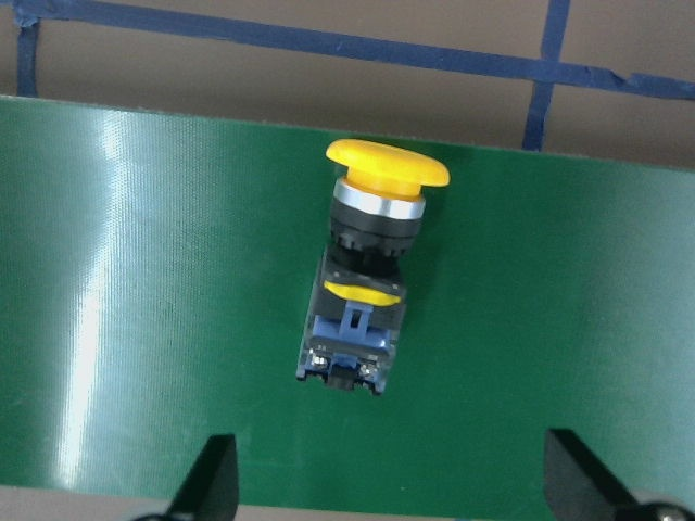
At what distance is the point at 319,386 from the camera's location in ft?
0.639

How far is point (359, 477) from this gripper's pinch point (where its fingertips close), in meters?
0.051

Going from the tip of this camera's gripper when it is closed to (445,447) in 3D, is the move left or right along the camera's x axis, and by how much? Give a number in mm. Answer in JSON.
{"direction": "right", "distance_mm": 26}

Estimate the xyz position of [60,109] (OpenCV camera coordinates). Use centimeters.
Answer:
(-9.8, -5.0, 16.7)

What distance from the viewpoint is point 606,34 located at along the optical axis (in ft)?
0.770

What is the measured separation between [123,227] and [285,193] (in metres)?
0.059

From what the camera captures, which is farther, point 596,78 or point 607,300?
point 596,78

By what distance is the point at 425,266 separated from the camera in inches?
7.28

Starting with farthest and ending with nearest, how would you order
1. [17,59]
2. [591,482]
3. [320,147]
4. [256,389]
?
[17,59], [256,389], [320,147], [591,482]

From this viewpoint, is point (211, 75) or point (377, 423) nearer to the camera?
point (377, 423)

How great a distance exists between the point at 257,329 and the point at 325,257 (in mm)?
46

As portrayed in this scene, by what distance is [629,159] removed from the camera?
0.247m

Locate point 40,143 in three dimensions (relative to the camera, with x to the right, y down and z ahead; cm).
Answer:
(-10.7, -3.9, 17.0)

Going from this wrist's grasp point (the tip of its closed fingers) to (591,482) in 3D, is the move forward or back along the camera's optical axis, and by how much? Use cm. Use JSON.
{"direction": "back", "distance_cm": 4.3}

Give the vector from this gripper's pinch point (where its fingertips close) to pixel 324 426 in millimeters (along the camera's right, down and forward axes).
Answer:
(-23, 7, 38)

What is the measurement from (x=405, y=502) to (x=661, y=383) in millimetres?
112

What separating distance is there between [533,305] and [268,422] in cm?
11.2

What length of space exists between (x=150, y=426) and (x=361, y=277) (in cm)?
10.8

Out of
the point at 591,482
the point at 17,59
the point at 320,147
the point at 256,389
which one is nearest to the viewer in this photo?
the point at 591,482

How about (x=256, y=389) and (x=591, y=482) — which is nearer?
(x=591, y=482)

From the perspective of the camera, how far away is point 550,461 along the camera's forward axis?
0.466 feet

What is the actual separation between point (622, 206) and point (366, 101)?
121mm

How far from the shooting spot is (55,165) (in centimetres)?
17.3

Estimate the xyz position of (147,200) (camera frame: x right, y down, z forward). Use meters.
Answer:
(-0.073, -0.020, 0.177)

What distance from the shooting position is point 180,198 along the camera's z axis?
0.583 feet

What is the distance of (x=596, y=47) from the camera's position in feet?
0.773

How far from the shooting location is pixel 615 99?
24.1 cm
